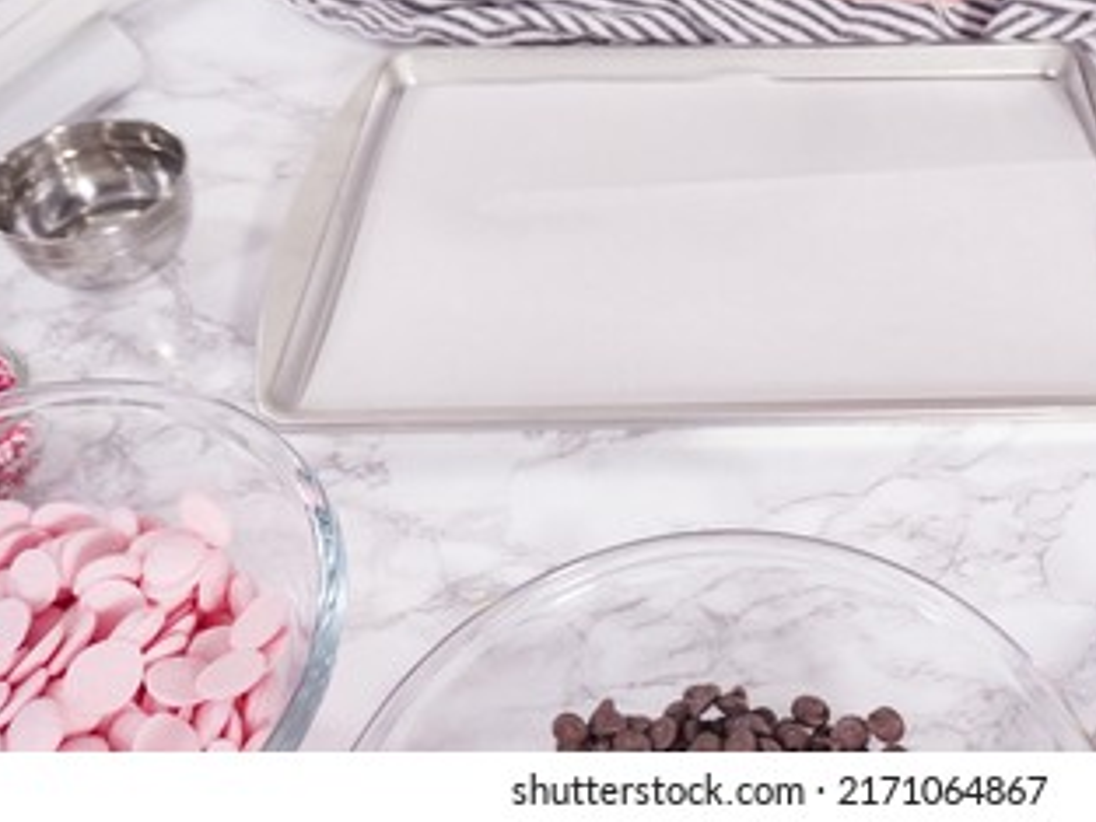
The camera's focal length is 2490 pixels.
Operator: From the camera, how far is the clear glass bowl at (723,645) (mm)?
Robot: Somewhere near 902 mm.
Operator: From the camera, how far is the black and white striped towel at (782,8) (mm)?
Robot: Somewhere near 1225 mm.
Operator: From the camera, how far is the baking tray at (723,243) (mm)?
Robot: Somewhere near 1101 mm.
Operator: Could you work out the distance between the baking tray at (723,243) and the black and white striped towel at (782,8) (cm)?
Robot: Around 17.4 cm, point to point.
